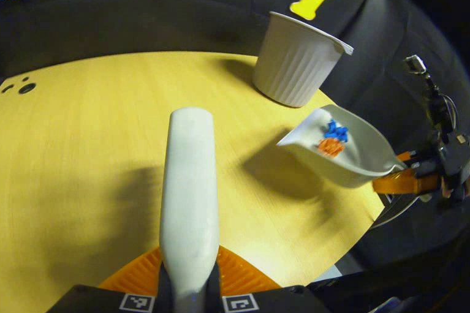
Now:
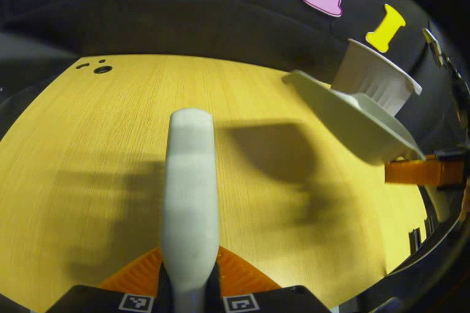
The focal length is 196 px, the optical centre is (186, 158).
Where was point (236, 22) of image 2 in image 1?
[152, 14]
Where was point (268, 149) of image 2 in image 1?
hidden
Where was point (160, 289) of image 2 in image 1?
on the gripper
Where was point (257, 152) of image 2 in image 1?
hidden
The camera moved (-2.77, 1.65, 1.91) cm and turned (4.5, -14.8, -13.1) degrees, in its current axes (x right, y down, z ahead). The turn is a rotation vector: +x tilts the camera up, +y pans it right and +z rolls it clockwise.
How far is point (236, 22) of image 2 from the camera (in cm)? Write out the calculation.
Same point in image 1: (152, 14)
Lens distortion: too large to triangulate
Estimated depth ≈ 41.7 cm
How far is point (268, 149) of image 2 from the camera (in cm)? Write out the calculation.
Same point in image 1: hidden, so can't triangulate
Estimated depth ≈ 31.7 cm
